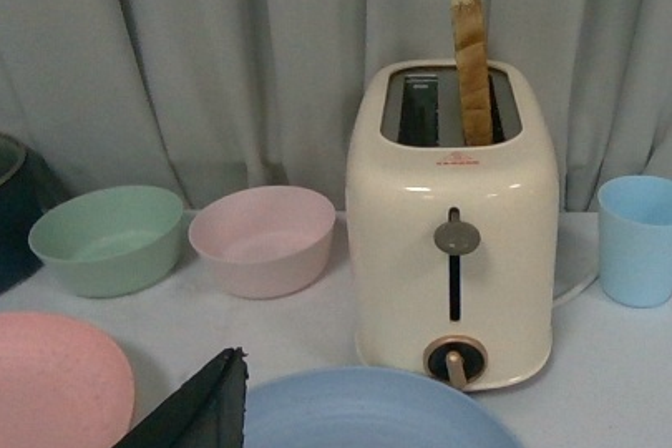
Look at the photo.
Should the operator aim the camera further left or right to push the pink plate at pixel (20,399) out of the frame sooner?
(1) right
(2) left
1
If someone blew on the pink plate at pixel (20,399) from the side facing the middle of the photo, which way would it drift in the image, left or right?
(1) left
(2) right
1
